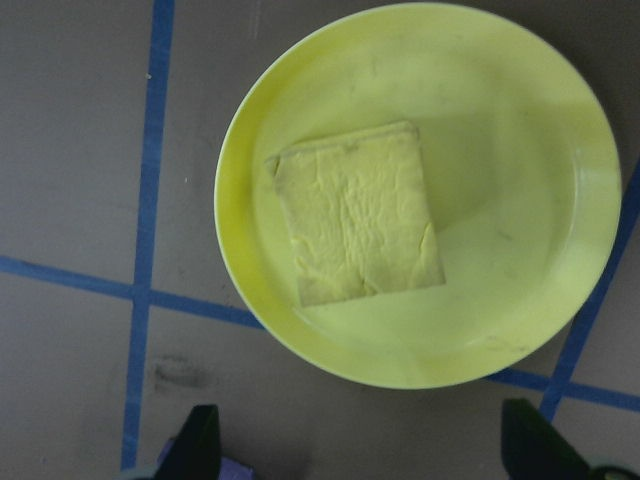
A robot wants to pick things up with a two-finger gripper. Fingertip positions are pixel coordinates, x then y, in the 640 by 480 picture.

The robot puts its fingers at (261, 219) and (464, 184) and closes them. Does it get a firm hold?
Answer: Yes

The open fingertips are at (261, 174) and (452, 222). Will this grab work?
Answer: Yes

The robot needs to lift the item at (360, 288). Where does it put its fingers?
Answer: [[274, 220], [449, 185]]

